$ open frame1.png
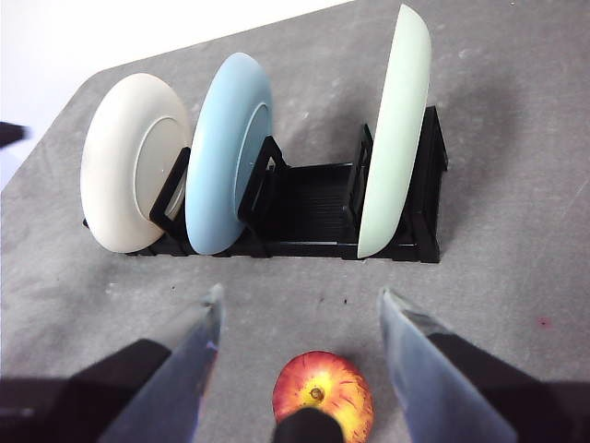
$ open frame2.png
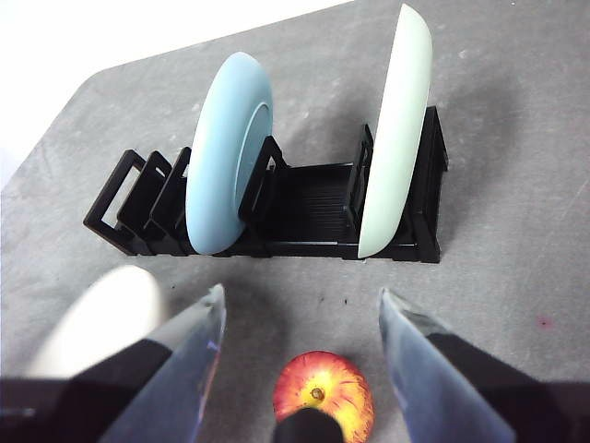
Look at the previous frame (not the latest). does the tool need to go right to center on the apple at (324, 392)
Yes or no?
Yes.
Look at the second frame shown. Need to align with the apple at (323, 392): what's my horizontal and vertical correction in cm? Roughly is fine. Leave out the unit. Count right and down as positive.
[2, 15]
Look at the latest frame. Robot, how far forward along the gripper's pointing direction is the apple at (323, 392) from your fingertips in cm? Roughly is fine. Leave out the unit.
11
